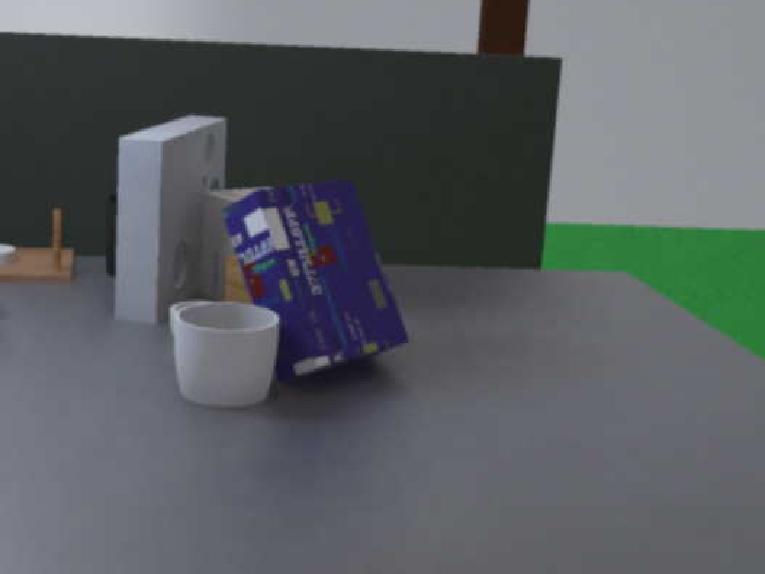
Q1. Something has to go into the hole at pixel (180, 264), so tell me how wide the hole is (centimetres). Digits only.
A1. 4.6

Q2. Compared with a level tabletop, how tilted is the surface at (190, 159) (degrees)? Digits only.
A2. 90

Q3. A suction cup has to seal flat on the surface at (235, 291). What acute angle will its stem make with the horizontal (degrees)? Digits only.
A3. 0

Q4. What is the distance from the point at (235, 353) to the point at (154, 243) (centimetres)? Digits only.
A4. 22.8

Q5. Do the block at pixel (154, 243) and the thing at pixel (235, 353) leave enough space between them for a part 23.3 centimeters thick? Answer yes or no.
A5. No.

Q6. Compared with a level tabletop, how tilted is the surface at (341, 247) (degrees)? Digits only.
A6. 59

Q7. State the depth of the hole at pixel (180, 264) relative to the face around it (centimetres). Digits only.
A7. 0.6

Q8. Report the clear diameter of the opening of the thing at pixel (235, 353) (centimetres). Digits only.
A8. 7.4

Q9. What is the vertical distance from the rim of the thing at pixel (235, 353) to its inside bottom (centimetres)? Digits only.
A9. 5.5

